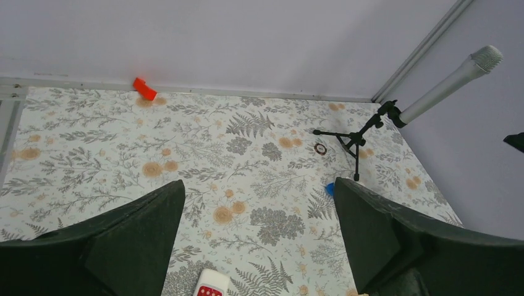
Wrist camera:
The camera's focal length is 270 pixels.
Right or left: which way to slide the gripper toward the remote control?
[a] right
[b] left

[b] left

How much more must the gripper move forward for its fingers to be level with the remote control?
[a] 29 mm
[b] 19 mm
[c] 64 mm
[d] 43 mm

[d] 43 mm

